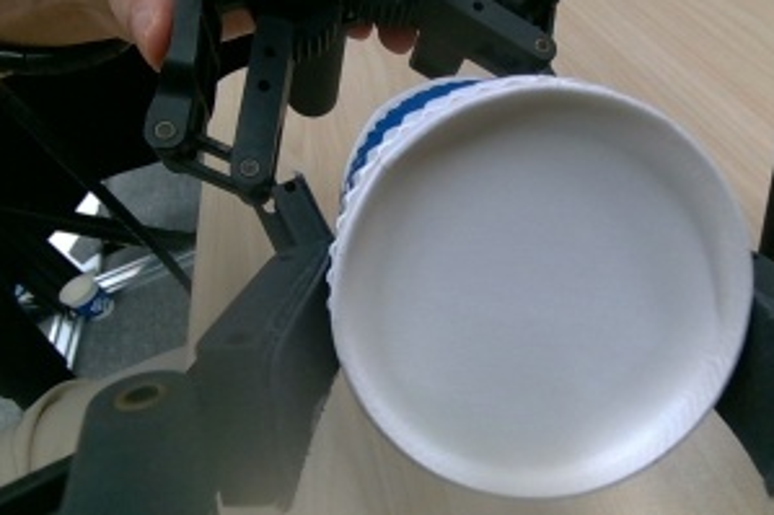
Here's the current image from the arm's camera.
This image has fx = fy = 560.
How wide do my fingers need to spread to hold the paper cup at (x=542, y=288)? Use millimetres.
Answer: about 58 millimetres
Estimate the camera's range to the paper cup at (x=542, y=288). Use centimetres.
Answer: about 8.0 centimetres
